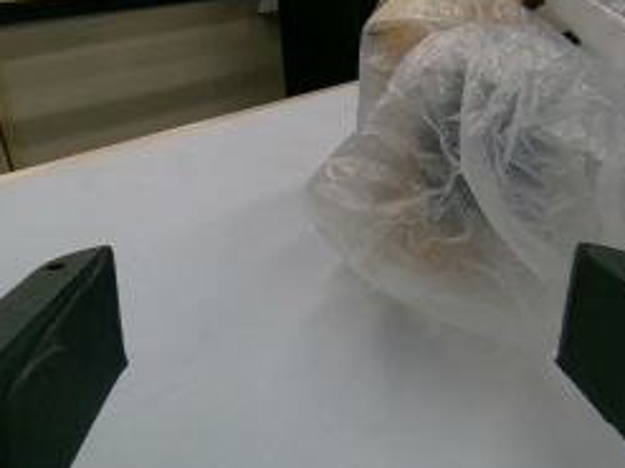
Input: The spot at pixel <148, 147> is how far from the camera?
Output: 50.3 centimetres
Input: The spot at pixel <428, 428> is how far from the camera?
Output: 21.6 centimetres
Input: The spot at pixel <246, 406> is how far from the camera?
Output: 22.7 centimetres
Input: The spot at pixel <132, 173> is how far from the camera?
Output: 44.6 centimetres
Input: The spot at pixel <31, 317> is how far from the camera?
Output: 7.4 centimetres
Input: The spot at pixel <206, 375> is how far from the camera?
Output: 24.3 centimetres
